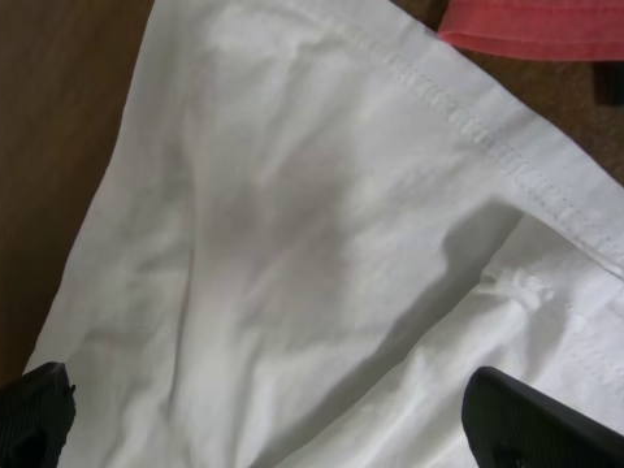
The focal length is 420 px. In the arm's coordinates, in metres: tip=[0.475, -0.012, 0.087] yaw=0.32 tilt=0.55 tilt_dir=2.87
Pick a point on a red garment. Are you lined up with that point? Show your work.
Red garment: at (545, 30)
Spot straight below the gripper: (371, 290)
Error right in the picture: about 0.055 m
Error up in the picture: about 0.096 m
Picture right, in the arm's axes = (cos(yaw), sin(yaw)) = (cos(0.32), sin(0.32)) = (0.949, 0.315)
Picture up, in the arm's axes = (-sin(yaw), cos(yaw)) = (-0.315, 0.949)
Move = error right * picture right + error up * picture up = 0.055 * (0.949, 0.315) + 0.096 * (-0.315, 0.949) = (0.022, 0.108) m
New position = tip + move = (0.475, -0.012) + (0.022, 0.108) = (0.497, 0.096) m
Length of the move = sqrt(0.022^2 + 0.108^2) = 0.110 m
Lined up (within 0.02 m)? 0.110 >= 0.02, so no
